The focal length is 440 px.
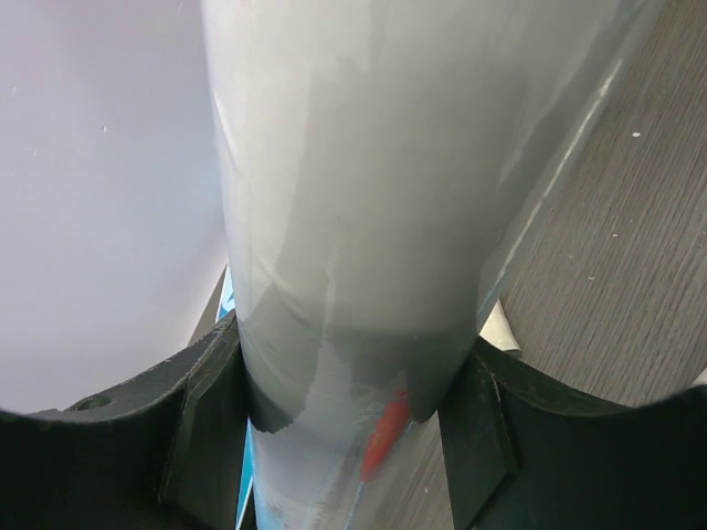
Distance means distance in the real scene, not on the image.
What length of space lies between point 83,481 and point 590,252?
32.9 cm

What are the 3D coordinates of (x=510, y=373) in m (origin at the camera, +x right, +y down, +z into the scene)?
(0.032, 0.022, 0.089)

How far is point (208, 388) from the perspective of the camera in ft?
0.283

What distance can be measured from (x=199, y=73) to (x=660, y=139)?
590 mm

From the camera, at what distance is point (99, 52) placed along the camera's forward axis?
55.9 cm

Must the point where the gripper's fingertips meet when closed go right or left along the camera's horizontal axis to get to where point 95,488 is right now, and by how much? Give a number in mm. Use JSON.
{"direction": "left", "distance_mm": 29}

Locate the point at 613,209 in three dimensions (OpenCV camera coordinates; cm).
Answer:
(18.5, -4.2, 30.8)

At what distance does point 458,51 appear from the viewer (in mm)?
50

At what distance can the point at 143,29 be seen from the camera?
0.579 meters

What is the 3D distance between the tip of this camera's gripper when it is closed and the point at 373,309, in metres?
0.077

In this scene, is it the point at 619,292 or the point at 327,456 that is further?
the point at 619,292

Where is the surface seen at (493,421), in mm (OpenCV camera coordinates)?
(25, 28, 78)

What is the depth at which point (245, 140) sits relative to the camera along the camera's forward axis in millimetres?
63

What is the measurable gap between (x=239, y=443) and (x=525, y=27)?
0.354ft

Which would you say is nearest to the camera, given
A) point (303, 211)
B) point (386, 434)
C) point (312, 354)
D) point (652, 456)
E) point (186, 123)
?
point (652, 456)

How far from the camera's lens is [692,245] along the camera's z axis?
26.8cm

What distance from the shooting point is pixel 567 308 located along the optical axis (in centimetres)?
30.8

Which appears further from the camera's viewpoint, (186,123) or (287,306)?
(186,123)

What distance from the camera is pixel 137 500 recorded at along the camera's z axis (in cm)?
6.2

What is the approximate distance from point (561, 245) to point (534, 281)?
1.31 inches

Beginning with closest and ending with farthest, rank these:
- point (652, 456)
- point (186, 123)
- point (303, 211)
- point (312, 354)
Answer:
point (652, 456), point (303, 211), point (312, 354), point (186, 123)

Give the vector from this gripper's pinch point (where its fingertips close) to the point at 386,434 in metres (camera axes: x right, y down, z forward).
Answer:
(0.011, 0.022, -0.044)

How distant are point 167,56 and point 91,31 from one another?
3.66 inches

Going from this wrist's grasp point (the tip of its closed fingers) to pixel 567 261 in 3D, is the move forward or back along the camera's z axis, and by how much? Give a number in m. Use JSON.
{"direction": "forward", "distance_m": 0.170}

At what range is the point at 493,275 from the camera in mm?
76

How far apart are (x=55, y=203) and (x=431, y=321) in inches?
25.87

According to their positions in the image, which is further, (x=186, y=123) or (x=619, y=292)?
(x=186, y=123)
